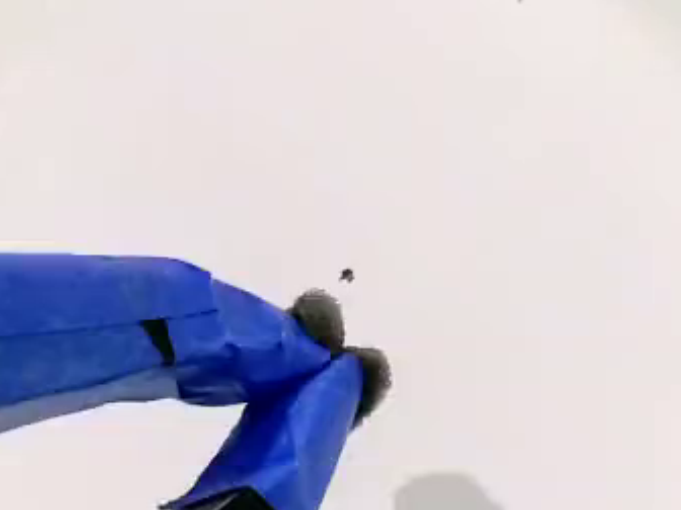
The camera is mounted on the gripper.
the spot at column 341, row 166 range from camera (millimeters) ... 214
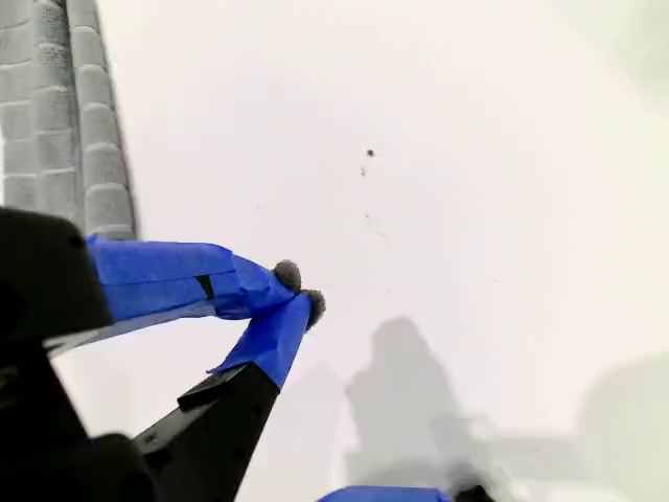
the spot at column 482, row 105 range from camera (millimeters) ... 191
